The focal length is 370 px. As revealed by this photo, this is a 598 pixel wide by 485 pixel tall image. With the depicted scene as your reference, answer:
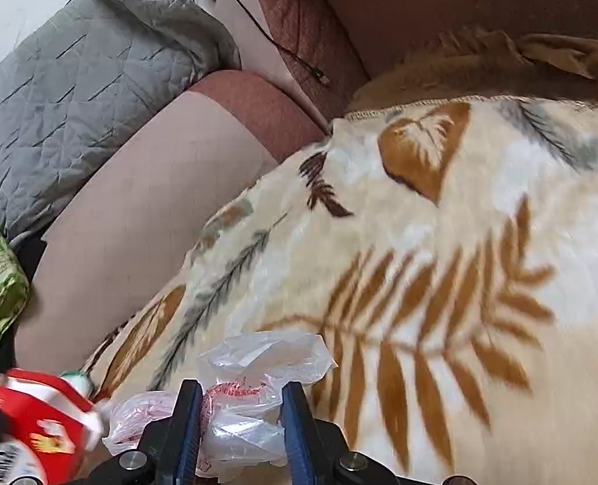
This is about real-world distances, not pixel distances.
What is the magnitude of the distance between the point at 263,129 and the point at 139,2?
1.118ft

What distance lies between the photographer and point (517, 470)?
82 mm

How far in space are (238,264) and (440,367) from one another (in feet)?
0.790

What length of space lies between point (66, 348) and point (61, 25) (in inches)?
24.74

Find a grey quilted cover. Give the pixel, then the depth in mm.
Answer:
[85, 102], 551 mm

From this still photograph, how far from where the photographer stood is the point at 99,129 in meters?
0.567

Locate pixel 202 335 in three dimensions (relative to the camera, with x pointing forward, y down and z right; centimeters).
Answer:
(28.3, 7.6, -7.9)

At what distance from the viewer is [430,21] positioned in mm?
393

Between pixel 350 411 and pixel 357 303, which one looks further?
pixel 357 303

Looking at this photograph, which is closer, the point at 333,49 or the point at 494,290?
the point at 494,290

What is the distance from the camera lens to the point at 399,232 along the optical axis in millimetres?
223

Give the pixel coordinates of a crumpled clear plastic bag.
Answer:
(263, 380)

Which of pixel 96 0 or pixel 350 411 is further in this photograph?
pixel 96 0

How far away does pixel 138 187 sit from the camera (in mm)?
515

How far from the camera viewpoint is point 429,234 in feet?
0.670

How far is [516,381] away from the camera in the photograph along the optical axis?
0.108 meters

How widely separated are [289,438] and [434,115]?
12.81 inches

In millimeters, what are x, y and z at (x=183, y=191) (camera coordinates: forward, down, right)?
(518, -79, -169)

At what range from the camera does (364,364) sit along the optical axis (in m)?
0.160
